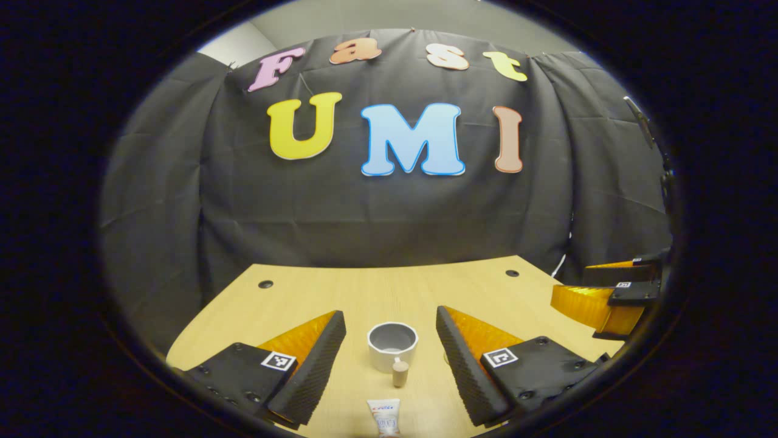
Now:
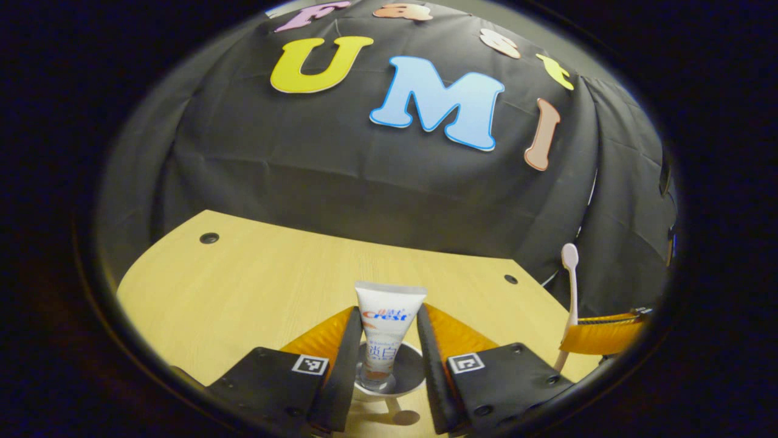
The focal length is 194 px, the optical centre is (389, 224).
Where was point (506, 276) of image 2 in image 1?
[507, 271]
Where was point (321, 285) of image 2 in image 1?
[354, 302]
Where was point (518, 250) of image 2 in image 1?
[518, 246]
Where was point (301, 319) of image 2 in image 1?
hidden
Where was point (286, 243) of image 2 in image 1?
[324, 278]
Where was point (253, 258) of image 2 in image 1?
[301, 291]
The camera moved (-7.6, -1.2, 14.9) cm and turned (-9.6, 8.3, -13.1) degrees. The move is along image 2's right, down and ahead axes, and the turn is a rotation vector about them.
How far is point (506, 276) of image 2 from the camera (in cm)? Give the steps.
Same point in image 1: (507, 271)
Lens distortion: too large to triangulate
Depth by eye ≈ 55.3 cm
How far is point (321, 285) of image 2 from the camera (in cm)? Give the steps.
Same point in image 1: (354, 302)
Lens distortion: too large to triangulate
Depth by eye ≈ 35.4 cm
